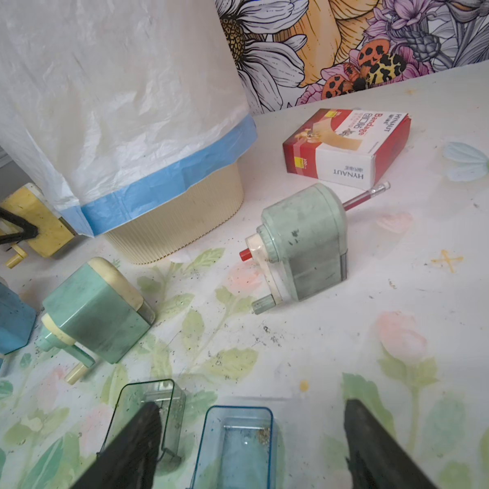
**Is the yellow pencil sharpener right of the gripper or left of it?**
Left

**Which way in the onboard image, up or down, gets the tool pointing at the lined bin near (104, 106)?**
Up

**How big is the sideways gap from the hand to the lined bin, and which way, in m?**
0.113 meters left

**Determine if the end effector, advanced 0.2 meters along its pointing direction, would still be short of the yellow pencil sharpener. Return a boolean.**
True

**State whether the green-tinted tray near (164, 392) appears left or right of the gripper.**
Left

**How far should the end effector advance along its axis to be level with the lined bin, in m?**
0.169 meters

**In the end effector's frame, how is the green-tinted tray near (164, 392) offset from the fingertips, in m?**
0.076 meters left, 0.117 meters down and 0.100 meters forward

